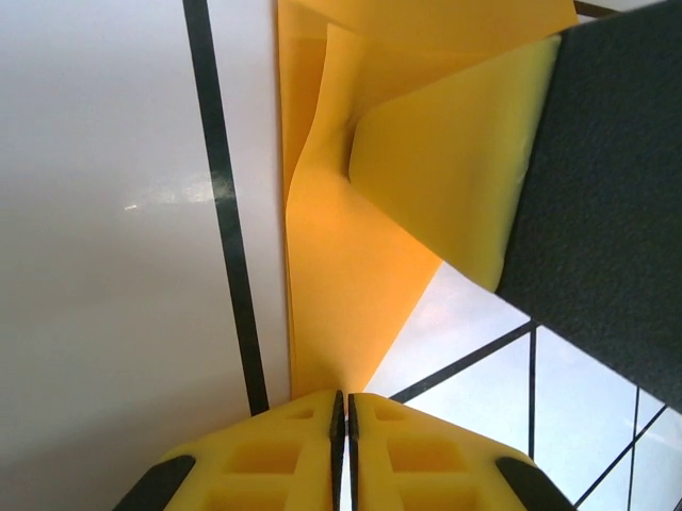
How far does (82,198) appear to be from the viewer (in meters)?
0.061

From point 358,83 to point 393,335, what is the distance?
58 mm

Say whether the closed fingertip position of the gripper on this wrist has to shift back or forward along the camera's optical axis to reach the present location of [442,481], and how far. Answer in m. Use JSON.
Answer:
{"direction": "back", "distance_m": 0.036}

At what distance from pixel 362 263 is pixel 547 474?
0.135m

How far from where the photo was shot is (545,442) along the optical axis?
0.160 meters

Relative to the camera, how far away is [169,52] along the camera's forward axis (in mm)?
66

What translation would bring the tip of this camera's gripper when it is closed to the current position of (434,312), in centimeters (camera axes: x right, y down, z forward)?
(2.4, -2.0, 1.8)

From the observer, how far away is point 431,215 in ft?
0.223

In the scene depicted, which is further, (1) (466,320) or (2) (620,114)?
(1) (466,320)

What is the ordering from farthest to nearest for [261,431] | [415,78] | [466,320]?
[466,320]
[415,78]
[261,431]

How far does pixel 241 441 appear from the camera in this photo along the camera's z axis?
70mm

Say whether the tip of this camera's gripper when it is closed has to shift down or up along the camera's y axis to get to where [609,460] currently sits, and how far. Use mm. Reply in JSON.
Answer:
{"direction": "down", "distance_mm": 64}

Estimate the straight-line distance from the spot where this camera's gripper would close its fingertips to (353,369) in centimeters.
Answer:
0.9

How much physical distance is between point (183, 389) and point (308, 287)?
3.0 centimetres

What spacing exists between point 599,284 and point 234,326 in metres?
0.059

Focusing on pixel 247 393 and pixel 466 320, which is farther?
pixel 466 320

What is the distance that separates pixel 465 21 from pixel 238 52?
6.0cm

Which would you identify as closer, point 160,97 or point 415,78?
point 160,97

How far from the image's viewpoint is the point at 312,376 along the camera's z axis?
0.091 metres

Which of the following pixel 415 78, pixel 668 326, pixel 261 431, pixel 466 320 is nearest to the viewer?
pixel 668 326

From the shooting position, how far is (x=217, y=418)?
79mm

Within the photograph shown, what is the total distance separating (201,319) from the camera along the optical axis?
75 mm

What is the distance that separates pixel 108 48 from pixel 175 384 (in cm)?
5.5

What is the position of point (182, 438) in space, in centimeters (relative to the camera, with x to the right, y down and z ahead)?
(-2.8, 3.3, 7.6)

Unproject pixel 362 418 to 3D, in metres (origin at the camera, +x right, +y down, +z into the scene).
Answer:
(0.004, 0.029, 0.077)

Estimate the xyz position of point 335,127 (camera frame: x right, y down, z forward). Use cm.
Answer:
(-0.1, -2.6, 8.4)

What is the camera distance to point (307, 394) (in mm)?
90
